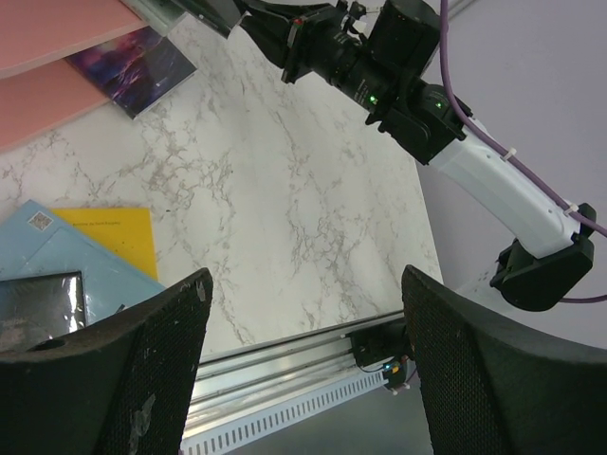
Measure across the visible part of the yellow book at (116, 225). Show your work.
Real span ~ 6.4 cm
Endpoints: (104, 245), (128, 207)
Span in the image = sqrt((128 - 104)**2 + (245 - 207)**2) = 45 px
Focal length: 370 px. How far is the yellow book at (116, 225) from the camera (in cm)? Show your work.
Distance from the camera = focal length * real span / span in the image = 370 * 6.4 / 45 = 52.6 cm
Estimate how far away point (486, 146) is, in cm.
40.1
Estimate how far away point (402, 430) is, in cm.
74.9
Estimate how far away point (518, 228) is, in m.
0.428
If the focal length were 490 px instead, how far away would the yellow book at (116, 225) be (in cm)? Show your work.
Distance from the camera = focal length * real span / span in the image = 490 * 6.4 / 45 = 69.7 cm
